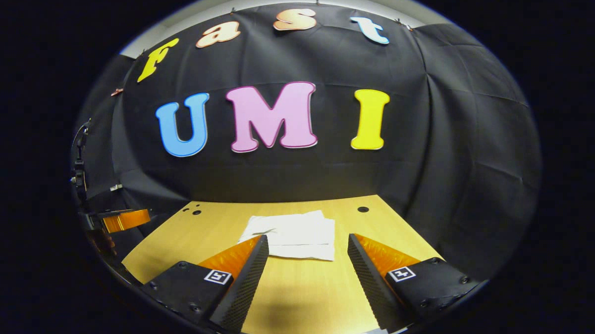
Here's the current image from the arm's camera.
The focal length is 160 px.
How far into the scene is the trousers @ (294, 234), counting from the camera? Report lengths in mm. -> about 511mm
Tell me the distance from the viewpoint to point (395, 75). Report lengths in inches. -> about 20.5in
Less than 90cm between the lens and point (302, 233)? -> yes
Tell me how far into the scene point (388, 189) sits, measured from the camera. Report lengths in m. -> about 0.779m
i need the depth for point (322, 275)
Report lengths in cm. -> about 34.2cm
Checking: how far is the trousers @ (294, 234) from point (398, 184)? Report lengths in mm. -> about 645mm
